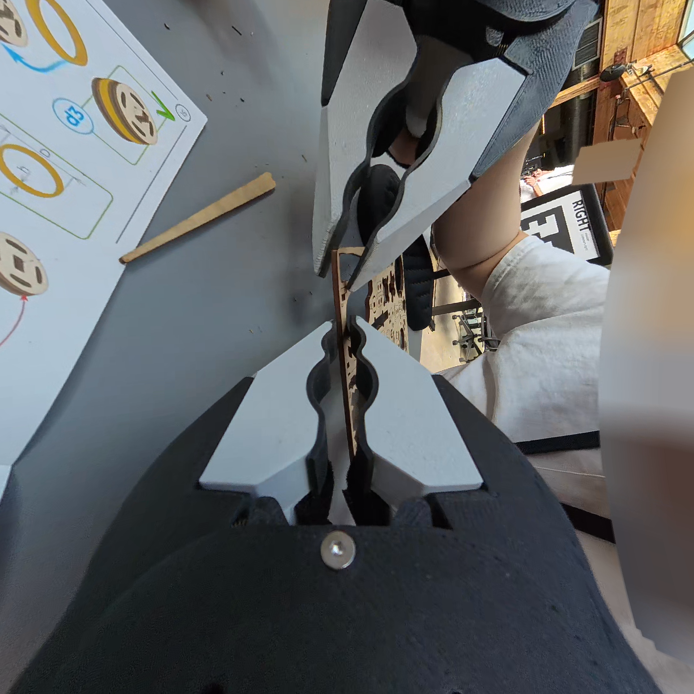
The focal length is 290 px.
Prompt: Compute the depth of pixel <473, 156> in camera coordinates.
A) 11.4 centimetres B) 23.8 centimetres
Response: A

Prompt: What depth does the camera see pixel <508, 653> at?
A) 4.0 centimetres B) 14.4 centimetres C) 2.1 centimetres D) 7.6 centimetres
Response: A

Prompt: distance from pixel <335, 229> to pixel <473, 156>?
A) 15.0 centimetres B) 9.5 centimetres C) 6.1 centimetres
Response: C

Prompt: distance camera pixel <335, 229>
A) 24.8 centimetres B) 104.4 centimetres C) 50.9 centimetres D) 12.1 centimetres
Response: D

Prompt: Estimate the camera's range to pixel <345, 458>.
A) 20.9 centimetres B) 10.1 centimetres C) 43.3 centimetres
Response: A

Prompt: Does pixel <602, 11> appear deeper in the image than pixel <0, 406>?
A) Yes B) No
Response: A

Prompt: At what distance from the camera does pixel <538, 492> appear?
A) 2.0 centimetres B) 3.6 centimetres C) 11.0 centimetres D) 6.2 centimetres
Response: D

